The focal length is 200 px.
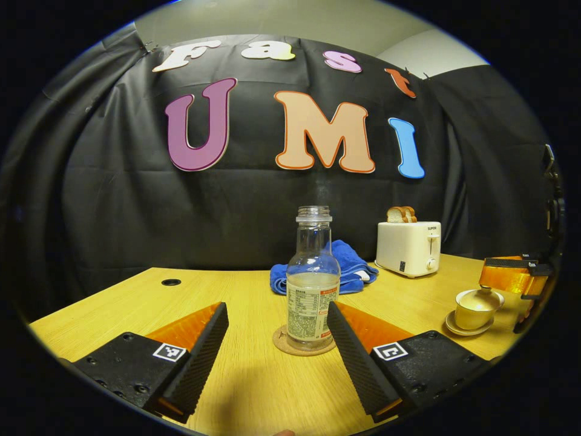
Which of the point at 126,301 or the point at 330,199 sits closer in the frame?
the point at 126,301

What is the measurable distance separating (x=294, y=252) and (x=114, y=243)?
1.903 feet

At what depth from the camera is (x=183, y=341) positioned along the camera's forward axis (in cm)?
7.5

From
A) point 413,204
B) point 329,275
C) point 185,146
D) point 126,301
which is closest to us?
point 329,275

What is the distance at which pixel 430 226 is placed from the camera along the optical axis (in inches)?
15.06

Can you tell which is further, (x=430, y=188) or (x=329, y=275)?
(x=430, y=188)

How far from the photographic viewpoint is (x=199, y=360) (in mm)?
65

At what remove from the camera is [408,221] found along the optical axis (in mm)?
459

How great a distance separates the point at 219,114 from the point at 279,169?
0.763ft

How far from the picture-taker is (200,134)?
43.8 cm

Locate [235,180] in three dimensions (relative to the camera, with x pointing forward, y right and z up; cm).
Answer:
(49.3, -14.5, 11.3)

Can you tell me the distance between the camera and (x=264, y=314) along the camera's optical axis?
279mm

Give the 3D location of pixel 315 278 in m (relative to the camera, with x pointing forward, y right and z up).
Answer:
(0.172, 0.024, -0.064)

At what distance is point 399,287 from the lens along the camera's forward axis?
36.1cm

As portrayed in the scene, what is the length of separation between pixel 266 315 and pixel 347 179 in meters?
0.466

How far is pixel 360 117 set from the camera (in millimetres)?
546

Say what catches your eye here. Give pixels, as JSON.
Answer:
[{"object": "water bottle", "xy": [311, 281]}]

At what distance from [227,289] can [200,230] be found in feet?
0.687
